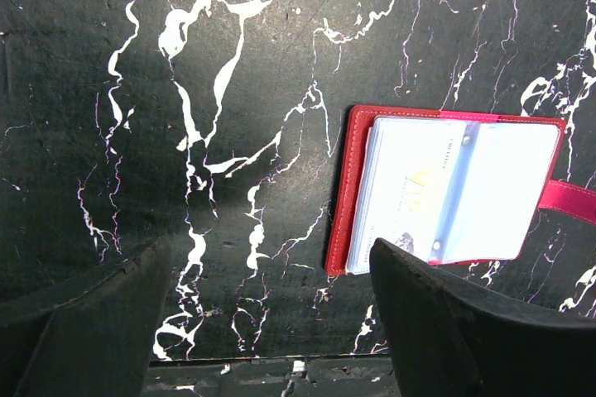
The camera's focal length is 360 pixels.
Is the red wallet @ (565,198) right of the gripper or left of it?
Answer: right
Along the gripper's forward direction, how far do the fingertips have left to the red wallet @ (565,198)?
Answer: 7.9 centimeters
